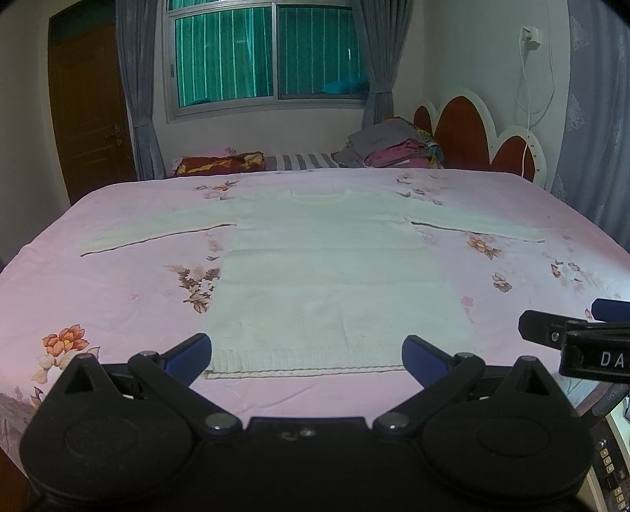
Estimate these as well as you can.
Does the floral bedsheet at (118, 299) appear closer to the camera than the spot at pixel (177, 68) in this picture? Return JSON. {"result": true}
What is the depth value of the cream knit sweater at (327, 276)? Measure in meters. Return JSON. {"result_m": 0.459}
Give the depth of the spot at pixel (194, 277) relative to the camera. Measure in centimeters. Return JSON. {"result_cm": 45.8}
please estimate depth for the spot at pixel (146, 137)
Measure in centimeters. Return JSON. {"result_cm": 177.6}
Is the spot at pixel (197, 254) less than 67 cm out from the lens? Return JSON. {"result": true}
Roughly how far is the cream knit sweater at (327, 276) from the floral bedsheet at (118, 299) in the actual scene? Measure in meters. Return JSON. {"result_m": 0.352}
